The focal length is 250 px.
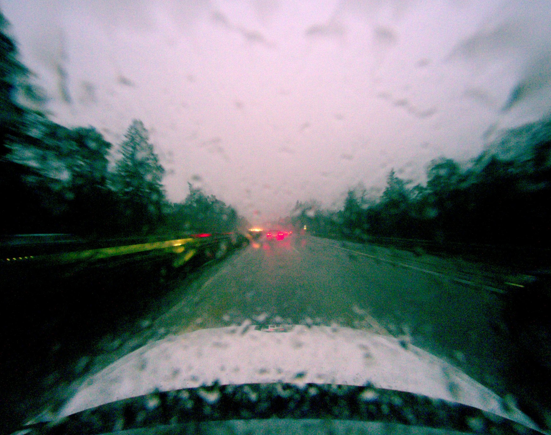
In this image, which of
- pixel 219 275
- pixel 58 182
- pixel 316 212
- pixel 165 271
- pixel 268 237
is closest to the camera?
pixel 165 271

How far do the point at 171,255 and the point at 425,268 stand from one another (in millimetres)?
9491

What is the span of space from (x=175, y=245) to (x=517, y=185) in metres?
18.5

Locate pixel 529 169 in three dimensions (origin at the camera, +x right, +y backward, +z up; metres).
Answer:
(14.18, -14.59, 2.60)

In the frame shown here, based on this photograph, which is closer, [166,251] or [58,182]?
[166,251]

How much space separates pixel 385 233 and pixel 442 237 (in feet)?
66.6

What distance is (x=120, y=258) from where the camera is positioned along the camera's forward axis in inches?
295

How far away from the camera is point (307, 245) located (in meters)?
79.1

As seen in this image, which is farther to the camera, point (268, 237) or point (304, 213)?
point (304, 213)

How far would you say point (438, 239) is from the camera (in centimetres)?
1451

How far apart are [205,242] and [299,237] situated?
6661 centimetres

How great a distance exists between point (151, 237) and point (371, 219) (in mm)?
32522

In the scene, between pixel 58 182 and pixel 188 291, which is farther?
pixel 58 182

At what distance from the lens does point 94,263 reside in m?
6.17

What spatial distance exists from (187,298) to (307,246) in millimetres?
74734

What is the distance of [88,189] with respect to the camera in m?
36.6

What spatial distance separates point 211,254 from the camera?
42.1ft

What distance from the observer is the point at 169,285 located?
22.4 ft

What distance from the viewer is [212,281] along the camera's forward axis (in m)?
7.72

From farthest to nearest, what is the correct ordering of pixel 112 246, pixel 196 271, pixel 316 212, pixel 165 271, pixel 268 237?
pixel 316 212 > pixel 268 237 > pixel 196 271 > pixel 165 271 > pixel 112 246

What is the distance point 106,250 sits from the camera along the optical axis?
614cm

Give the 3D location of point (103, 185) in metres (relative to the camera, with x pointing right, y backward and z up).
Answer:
(-26.76, -39.33, 4.84)

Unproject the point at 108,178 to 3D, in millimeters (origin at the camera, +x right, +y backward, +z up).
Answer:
(-26348, -39853, 6028)
